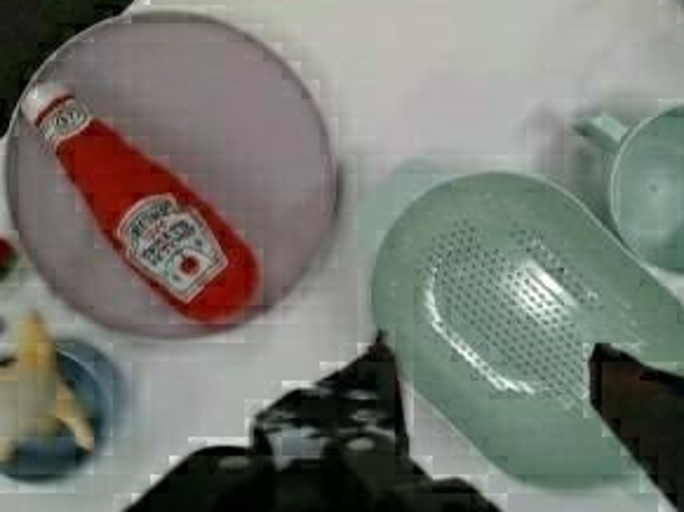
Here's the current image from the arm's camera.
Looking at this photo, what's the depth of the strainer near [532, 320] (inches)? 22.2in
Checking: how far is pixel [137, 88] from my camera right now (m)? 0.577m
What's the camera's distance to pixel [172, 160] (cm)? 57.9cm
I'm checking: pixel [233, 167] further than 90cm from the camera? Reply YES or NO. NO
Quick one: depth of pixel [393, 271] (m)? 0.553m
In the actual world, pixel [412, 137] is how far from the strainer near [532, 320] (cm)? 17.3cm
